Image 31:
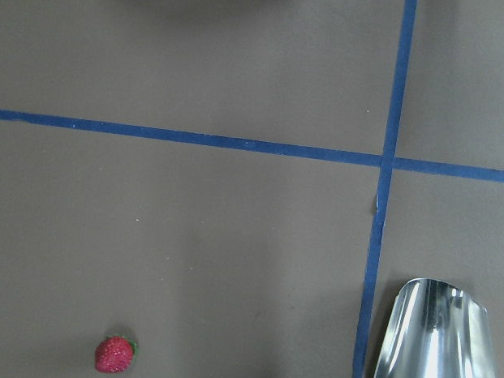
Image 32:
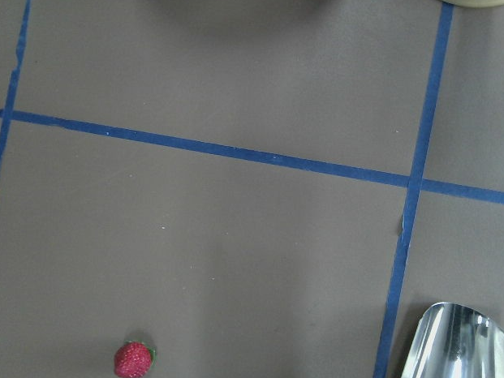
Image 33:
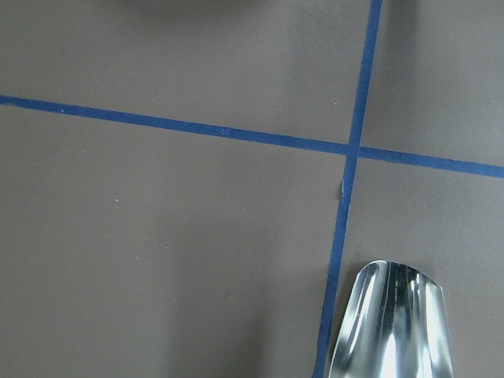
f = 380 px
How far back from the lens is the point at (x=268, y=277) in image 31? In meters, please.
0.335m

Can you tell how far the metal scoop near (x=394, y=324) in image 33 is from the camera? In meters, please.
0.325m

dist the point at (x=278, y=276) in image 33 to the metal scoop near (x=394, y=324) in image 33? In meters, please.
0.108m

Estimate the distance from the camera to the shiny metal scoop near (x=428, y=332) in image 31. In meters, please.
0.313m

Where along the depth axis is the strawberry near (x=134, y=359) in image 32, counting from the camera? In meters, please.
0.329m

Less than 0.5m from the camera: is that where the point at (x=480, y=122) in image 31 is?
yes

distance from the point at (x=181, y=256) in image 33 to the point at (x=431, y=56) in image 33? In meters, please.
0.298m

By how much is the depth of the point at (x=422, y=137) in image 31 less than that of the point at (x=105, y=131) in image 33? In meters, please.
0.051m

